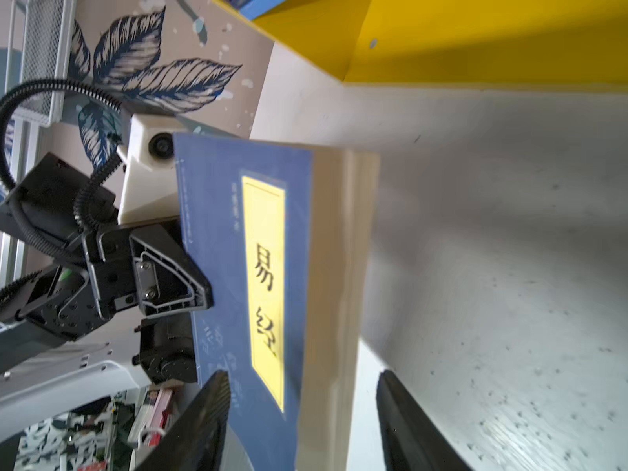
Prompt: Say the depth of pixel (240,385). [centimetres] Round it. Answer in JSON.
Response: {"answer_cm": 15}

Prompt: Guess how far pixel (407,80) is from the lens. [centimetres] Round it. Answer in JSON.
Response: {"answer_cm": 24}

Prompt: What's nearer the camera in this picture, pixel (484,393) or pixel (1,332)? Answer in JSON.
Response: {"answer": "pixel (484,393)"}

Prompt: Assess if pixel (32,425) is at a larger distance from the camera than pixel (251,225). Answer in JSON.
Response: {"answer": true}

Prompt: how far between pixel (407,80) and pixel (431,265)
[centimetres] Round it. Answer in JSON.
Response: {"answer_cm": 15}

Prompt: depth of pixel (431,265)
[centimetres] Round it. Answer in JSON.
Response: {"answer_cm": 21}

